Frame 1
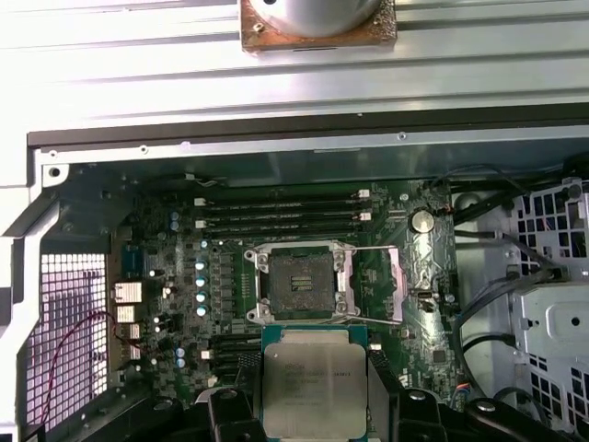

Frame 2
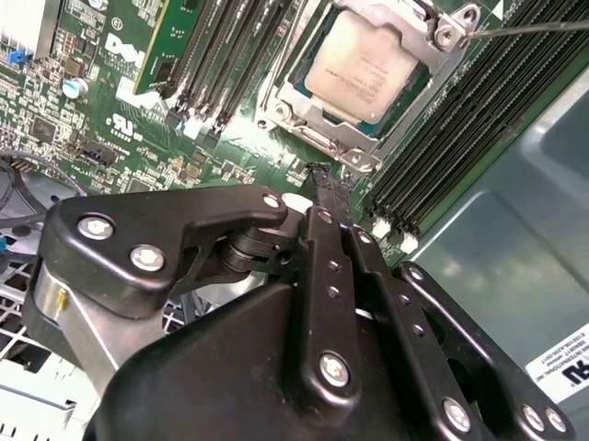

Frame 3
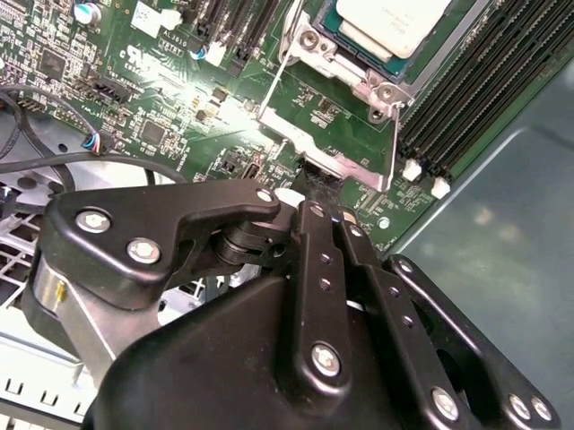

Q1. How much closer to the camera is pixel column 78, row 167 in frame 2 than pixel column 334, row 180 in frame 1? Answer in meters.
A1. 0.124 metres

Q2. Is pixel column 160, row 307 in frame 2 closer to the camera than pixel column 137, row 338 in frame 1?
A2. yes

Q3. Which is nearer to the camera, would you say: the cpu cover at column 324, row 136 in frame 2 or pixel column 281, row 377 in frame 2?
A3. pixel column 281, row 377 in frame 2

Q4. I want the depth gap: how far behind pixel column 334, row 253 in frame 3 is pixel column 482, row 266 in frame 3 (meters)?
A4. 0.066 metres

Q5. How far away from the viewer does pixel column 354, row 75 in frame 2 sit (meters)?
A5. 0.172 metres

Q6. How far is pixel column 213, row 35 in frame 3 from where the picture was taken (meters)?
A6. 0.164 metres

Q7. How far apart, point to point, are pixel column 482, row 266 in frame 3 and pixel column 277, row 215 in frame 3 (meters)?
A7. 0.108 metres

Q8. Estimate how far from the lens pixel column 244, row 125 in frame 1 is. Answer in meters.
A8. 0.193 metres

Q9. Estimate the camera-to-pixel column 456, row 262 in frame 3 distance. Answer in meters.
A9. 0.182 metres

